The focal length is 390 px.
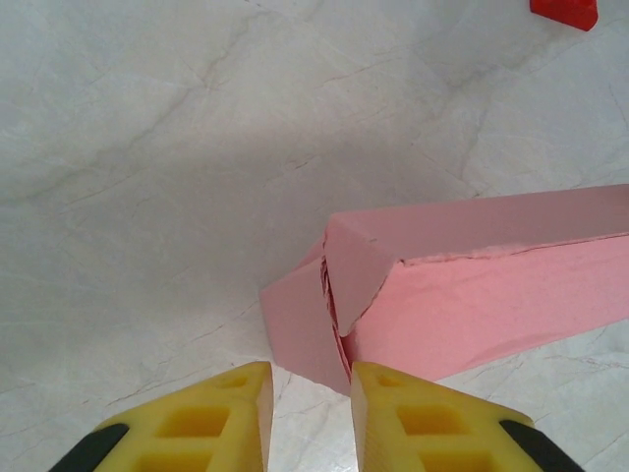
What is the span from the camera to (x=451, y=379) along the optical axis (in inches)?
9.09

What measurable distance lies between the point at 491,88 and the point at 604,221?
0.196 meters

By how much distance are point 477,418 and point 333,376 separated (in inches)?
2.60

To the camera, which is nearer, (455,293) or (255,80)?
(455,293)

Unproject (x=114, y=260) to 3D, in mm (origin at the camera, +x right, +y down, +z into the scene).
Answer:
(-96, 11, 189)

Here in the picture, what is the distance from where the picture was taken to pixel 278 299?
172 millimetres

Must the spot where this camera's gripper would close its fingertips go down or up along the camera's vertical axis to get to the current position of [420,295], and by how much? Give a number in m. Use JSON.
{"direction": "up", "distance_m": 0.020}

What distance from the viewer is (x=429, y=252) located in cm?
9.8

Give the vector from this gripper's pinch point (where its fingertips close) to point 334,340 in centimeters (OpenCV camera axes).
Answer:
(0.7, -0.4, 2.4)

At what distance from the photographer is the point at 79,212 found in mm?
189

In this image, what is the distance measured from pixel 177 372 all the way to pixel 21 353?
68 millimetres

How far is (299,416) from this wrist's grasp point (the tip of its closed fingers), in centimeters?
12.1

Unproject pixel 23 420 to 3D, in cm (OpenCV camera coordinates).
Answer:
(-12.3, 7.9, 16.5)

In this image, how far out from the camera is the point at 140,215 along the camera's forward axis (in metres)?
0.197

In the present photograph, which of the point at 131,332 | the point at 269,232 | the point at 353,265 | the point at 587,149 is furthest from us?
the point at 587,149

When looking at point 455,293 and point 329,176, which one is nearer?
point 455,293

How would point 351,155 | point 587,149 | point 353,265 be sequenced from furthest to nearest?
point 587,149 > point 351,155 > point 353,265

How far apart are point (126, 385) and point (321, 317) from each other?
0.373 ft

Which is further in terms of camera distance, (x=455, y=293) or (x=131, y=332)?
(x=131, y=332)

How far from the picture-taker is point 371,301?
0.320 ft

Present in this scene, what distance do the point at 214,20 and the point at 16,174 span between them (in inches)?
5.54

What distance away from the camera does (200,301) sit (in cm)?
19.7

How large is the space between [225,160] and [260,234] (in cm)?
4.6

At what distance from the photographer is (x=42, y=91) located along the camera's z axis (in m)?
0.195

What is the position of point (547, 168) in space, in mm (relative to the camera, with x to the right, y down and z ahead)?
(182, -52, 291)

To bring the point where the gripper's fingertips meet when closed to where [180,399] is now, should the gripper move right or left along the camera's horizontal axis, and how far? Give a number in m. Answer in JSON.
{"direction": "left", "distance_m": 0.025}

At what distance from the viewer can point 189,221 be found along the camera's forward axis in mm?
204
